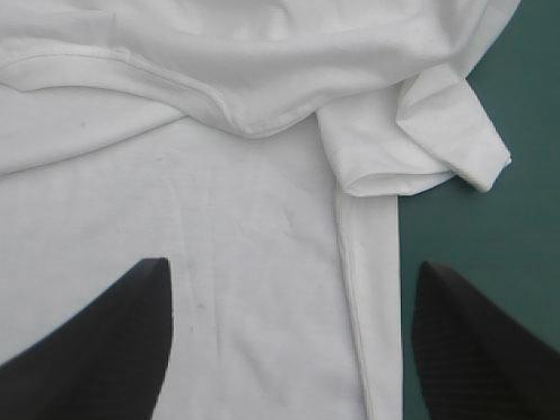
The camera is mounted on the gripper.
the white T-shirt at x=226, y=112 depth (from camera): 337 millimeters.
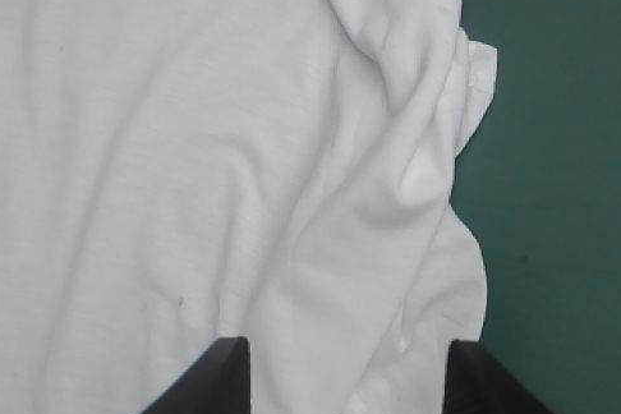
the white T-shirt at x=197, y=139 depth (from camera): 332 millimeters.
